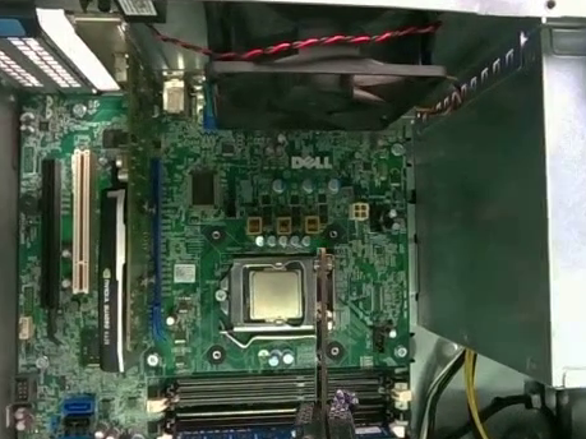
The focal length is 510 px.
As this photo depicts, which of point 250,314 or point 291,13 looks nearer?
point 291,13

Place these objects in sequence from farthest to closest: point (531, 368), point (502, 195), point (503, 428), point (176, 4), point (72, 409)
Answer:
point (503, 428)
point (72, 409)
point (502, 195)
point (531, 368)
point (176, 4)

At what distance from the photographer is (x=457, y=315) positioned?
10.88 inches

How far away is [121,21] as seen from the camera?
0.215 meters

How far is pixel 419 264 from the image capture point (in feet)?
1.108

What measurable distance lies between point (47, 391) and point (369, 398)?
0.651ft

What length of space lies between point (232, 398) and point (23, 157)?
7.80 inches

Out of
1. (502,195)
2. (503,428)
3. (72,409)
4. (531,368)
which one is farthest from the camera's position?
(503,428)

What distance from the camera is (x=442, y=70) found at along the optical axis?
0.632 feet

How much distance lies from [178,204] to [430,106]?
16.8 centimetres

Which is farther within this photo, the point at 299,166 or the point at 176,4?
the point at 299,166

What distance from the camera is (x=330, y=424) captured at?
0.457 feet

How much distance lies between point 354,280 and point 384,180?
6.9 cm

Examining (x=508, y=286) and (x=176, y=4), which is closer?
(x=176, y=4)

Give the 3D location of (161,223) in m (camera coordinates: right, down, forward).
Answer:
(-0.083, 0.003, 0.318)

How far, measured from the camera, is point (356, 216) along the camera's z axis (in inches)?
13.02

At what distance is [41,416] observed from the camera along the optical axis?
30.0 cm

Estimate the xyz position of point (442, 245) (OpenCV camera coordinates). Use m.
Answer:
(0.088, 0.015, 0.298)

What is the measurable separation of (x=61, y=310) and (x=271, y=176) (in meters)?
0.154

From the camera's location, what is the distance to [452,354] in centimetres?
33.7

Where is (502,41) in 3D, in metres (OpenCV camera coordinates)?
(0.090, -0.076, 0.217)

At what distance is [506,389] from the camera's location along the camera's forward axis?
34.6cm
